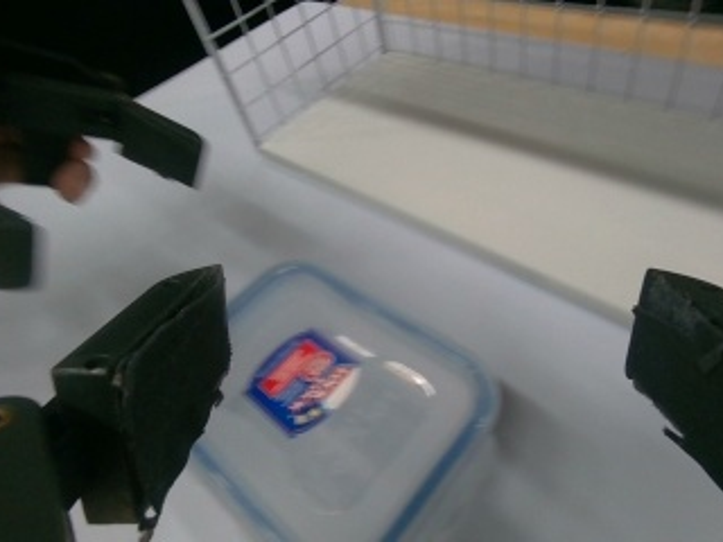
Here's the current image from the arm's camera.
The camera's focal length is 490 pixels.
Given the container located at column 342, row 396 and the spot at column 220, row 62, the farther one from the lens is the spot at column 220, row 62.
Given the spot at column 498, row 179 and the spot at column 629, row 66, the farther one from the lens is the spot at column 629, row 66.
Given the spot at column 597, row 100 and the spot at column 303, row 283, the farther one from the lens is the spot at column 597, row 100.
Given the spot at column 606, row 292 and the spot at column 482, row 188, the farther one from the lens is the spot at column 482, row 188.
